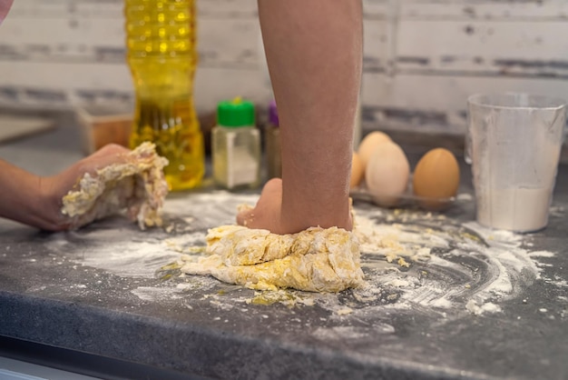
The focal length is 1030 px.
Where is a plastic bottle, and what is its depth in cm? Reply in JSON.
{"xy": [236, 145], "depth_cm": 109.0}
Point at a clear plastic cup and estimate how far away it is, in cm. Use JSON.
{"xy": [514, 158], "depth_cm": 94.0}
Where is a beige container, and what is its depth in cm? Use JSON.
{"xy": [103, 127], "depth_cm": 119.7}
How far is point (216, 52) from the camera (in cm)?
129.7
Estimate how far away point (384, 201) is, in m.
1.032
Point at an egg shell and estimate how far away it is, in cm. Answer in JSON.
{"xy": [387, 174], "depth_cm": 102.4}
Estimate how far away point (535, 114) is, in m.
0.927
